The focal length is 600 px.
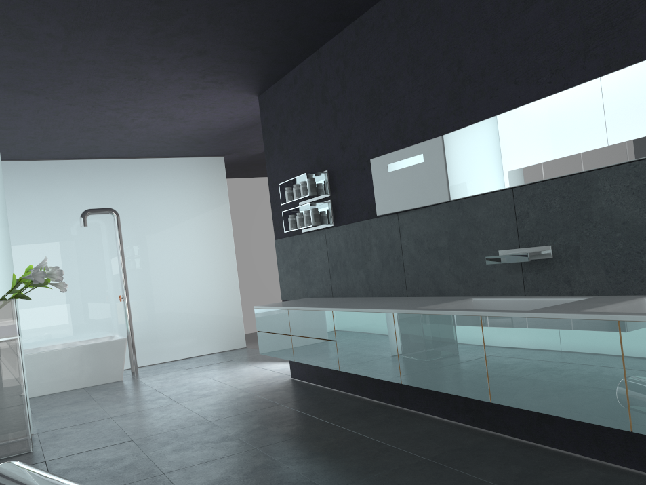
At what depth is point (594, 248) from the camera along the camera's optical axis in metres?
3.73

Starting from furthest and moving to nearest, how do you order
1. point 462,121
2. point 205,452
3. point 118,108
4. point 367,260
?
point 118,108 > point 367,260 > point 205,452 > point 462,121

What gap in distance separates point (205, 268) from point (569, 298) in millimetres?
8568

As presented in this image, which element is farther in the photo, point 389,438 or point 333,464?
point 389,438

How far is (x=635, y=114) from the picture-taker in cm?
341

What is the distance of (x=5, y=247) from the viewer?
21.4ft

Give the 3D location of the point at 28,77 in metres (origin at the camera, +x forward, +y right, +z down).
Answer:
(6.41, -3.10, -1.73)

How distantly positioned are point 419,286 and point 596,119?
218 cm

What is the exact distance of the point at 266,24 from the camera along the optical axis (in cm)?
574

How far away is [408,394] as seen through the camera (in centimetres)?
565

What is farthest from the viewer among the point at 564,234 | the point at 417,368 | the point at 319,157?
the point at 319,157

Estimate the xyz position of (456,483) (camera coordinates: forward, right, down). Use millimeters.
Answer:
(3770, 849, 1530)

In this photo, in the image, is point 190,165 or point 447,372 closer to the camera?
point 447,372

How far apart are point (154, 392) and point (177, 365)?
2260 mm

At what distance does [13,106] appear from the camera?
7.32m

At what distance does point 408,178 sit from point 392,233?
0.62 meters

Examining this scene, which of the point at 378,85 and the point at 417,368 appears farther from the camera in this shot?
the point at 378,85

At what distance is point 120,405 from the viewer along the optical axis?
754cm

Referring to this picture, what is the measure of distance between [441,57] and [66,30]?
3282 millimetres

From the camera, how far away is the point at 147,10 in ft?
17.0

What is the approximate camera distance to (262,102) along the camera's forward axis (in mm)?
7993

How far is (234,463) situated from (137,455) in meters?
1.10

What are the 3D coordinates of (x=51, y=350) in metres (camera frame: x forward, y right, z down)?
(9.05, -4.10, 1.63)
